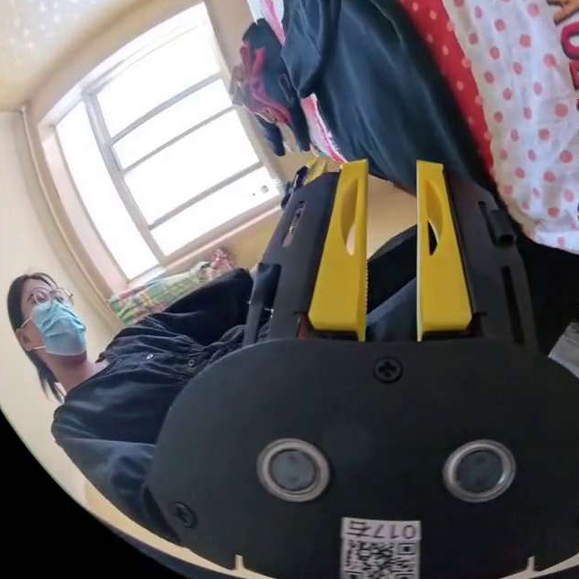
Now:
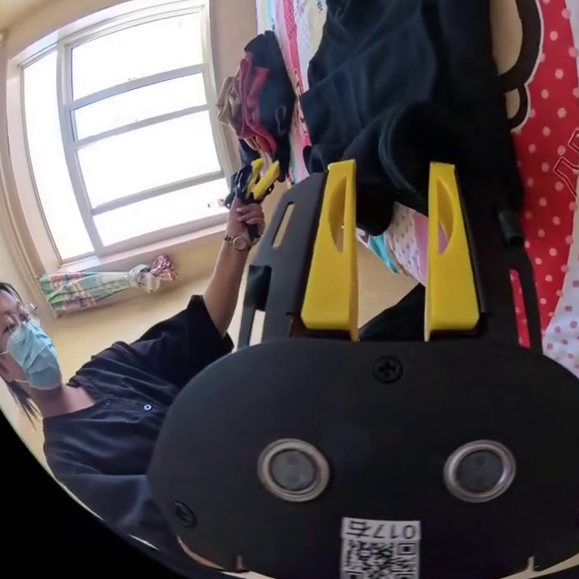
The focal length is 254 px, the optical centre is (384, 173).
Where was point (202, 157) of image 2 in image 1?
[239, 153]
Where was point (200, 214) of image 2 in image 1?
[248, 204]
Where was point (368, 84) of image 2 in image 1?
[306, 9]
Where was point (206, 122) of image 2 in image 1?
[236, 120]
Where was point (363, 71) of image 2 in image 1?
[301, 1]
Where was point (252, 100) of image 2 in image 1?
[256, 77]
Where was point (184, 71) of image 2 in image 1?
[204, 82]
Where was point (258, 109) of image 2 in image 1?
[263, 83]
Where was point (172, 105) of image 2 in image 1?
[201, 115]
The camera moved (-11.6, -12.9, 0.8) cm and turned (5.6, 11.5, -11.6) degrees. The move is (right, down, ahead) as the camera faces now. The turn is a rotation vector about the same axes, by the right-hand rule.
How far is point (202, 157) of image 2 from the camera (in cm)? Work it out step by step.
In image 1: (239, 153)
Lens distortion: too large to triangulate
Estimated depth ≈ 145.8 cm
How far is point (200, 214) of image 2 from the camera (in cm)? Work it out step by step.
In image 1: (248, 204)
Lens distortion: too large to triangulate
Estimated depth ≈ 147.2 cm
